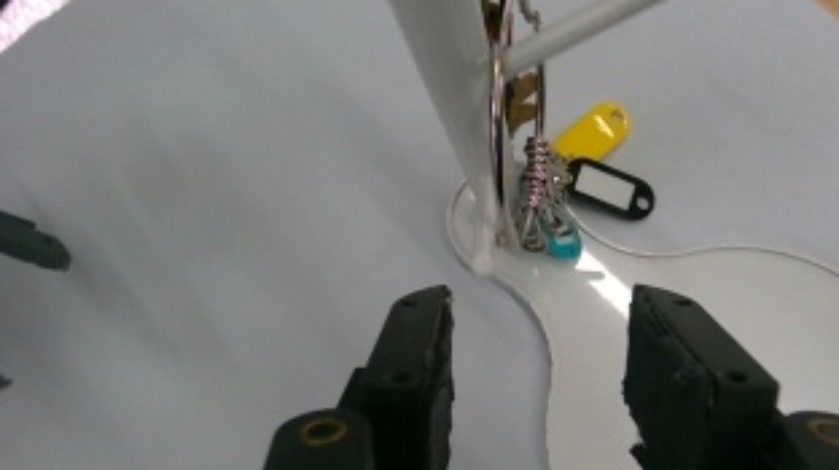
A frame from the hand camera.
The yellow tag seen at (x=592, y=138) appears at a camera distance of 29 cm.
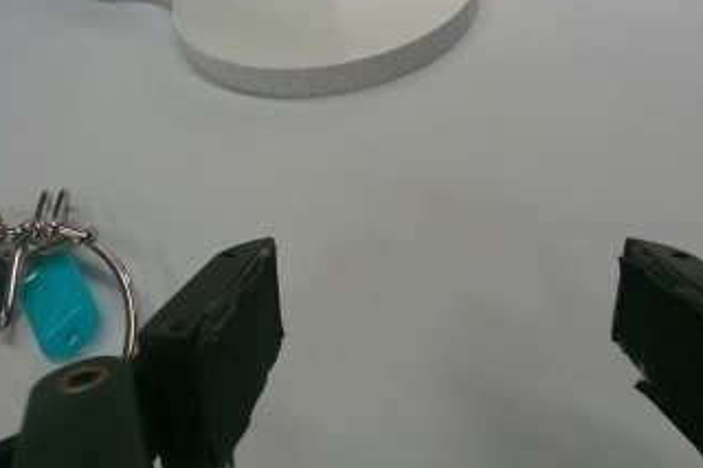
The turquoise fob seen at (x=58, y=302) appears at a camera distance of 16 cm.
